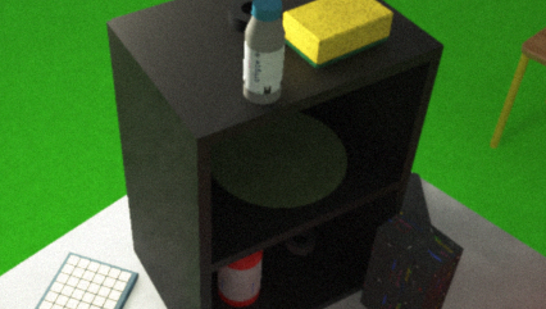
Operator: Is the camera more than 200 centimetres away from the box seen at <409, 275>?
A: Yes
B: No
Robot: B
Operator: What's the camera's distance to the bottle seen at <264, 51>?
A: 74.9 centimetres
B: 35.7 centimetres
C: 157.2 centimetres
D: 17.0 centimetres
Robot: A
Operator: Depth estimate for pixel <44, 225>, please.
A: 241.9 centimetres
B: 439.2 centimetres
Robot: A
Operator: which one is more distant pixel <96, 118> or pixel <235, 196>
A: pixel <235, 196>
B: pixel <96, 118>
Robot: B
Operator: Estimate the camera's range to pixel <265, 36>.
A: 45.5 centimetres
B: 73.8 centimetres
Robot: B
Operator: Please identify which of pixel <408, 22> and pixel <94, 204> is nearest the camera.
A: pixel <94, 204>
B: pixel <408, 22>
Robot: B
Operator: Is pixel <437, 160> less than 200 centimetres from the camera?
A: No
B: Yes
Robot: A
